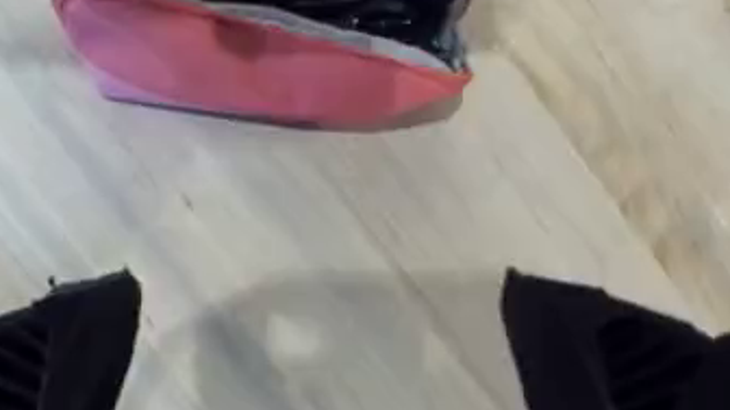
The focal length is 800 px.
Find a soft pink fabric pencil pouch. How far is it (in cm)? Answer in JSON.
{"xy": [309, 42], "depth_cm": 40.4}
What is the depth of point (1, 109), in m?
0.478
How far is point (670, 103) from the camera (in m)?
0.495
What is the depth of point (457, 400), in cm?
49.2
